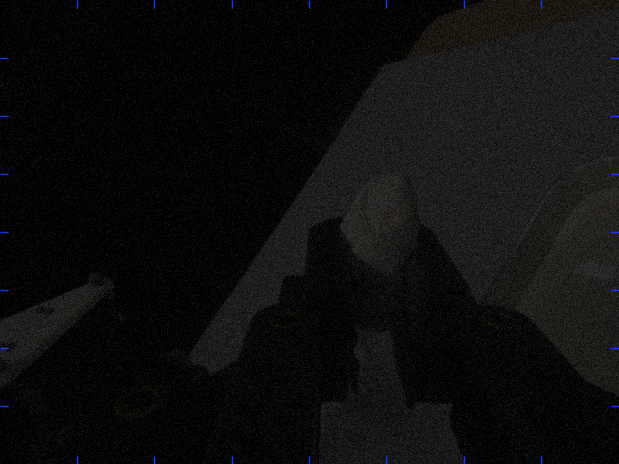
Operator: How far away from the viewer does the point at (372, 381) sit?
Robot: 0.279 m
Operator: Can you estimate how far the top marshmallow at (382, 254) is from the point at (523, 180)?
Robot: 0.224 m
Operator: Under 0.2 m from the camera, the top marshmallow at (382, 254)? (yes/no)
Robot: Yes
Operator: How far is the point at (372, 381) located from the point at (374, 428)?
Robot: 0.030 m
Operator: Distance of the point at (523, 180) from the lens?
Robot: 0.272 m
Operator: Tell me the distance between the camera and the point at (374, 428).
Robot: 0.259 m
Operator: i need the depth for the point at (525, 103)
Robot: 0.309 m
